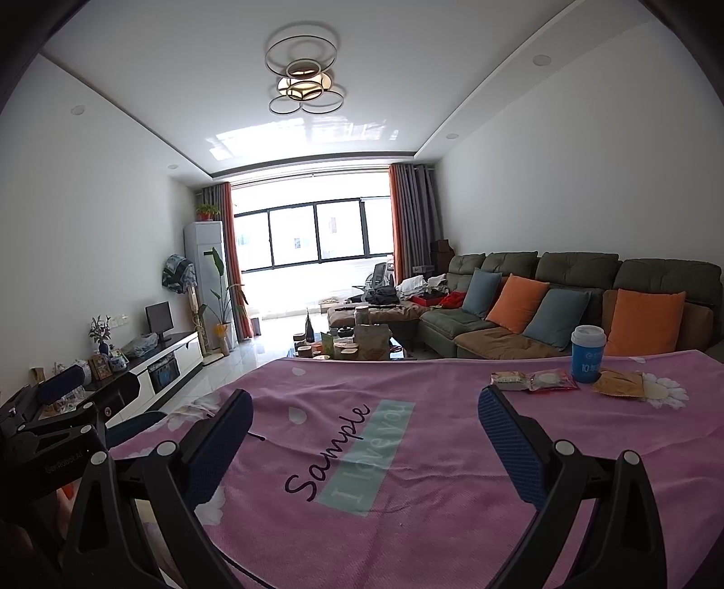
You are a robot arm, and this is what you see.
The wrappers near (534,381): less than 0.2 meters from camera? No
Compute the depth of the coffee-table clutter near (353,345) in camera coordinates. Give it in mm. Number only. 1195
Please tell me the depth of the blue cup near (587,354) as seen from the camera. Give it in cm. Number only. 28.8
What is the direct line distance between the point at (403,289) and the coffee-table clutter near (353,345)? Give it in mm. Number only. 1944
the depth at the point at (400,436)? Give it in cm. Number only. 26.8
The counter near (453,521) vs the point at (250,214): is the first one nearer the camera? Yes
